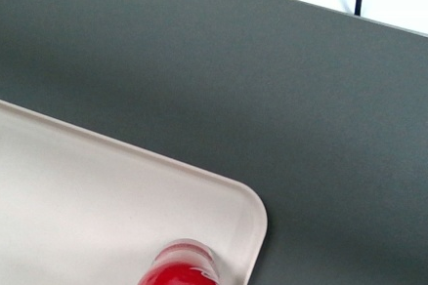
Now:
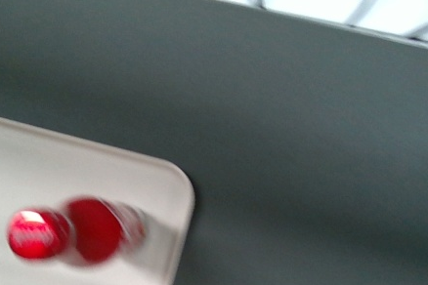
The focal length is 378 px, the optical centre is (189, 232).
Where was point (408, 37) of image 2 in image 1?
out of view
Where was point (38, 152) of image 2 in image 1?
[91, 161]
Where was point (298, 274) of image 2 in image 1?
out of view
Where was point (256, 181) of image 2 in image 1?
[341, 217]
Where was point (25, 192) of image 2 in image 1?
[71, 205]
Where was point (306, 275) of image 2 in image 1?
out of view
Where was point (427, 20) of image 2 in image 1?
out of view
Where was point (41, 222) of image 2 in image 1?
moved
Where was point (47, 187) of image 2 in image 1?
[96, 202]
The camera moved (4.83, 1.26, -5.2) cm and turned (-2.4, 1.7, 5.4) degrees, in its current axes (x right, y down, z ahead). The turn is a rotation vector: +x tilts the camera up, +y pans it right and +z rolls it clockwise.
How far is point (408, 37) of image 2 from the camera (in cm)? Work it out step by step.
Same point in image 1: out of view, so can't triangulate
Estimated depth ≈ 35.8 cm
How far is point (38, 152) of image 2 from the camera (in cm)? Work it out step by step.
Same point in image 1: (91, 161)
Lens distortion: small
Without the rotation = (91, 161) rotated by (2.4, -1.7, -5.4) degrees = (71, 154)
Parallax in x = 71 - 38 = 33 px
Pixels from centre = 71 - 189 = -118 px
Depth = (focal length × move right - pixels from centre × move ahead) / parallax = (378 × 4.83 - (-118) × (-5.2)) / 33 = (1825.74 - 613.6) / 33 = 1212.14 / 33 = 36.7 cm
